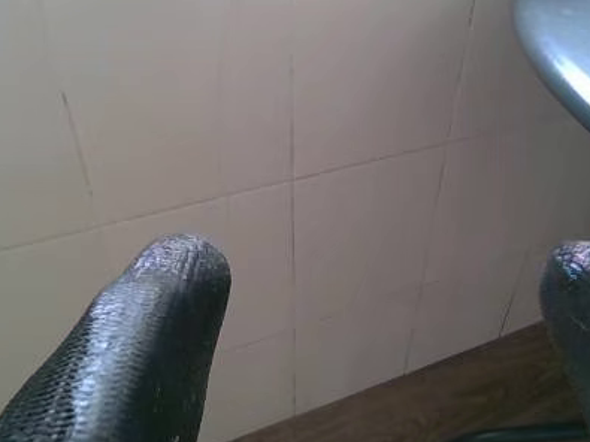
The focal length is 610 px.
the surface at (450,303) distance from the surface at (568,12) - 562 mm.
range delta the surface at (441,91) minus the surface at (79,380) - 539 mm.
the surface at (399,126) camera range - 613 mm.
